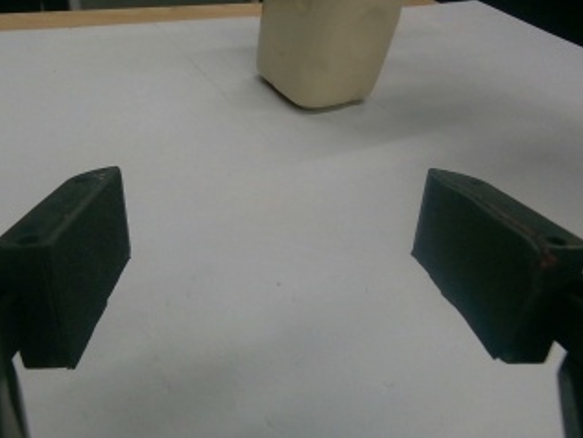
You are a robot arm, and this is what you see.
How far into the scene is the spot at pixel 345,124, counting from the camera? About 30.9 centimetres
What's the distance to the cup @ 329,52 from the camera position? About 27.6 centimetres
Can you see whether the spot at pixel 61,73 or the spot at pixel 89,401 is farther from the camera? The spot at pixel 61,73
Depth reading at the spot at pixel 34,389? About 13.4 centimetres
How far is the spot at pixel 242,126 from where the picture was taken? About 28.1 centimetres
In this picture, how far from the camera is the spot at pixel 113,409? About 13.5 centimetres
